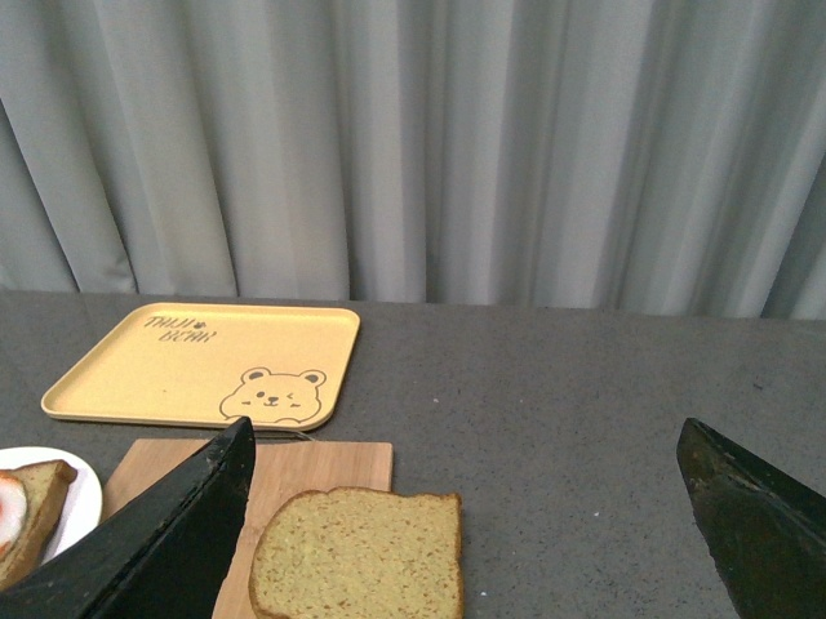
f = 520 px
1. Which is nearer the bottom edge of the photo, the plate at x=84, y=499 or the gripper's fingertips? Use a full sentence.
The plate at x=84, y=499 is nearer the bottom of the photo than the gripper's fingertips.
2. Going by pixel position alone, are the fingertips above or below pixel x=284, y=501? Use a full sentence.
In the shot, the fingertips are above pixel x=284, y=501.
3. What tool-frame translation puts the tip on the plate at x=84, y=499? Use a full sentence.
Reaching the plate at x=84, y=499 means the fingers travel 268 mm left, 257 mm down and 198 mm forward.
